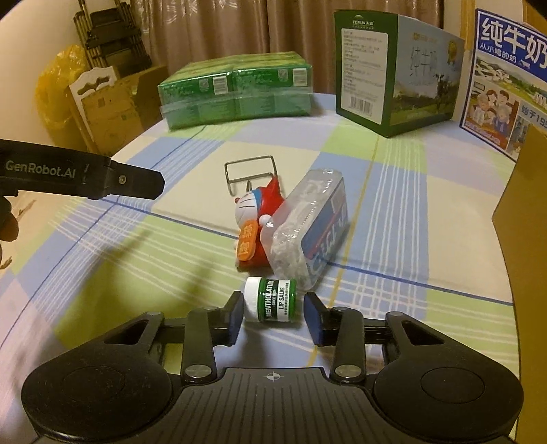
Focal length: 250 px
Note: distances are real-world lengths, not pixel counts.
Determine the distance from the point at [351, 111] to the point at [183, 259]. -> Approximately 0.36 m.
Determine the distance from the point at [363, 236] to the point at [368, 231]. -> Approximately 0.01 m.
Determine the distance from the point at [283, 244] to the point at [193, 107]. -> Approximately 0.36 m.
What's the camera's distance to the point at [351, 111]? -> Approximately 0.39 m.
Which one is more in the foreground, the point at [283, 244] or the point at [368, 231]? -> The point at [283, 244].
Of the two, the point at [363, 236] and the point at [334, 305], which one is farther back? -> The point at [363, 236].
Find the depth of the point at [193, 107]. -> Approximately 0.39 m.
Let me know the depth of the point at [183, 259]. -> Approximately 0.22 m.
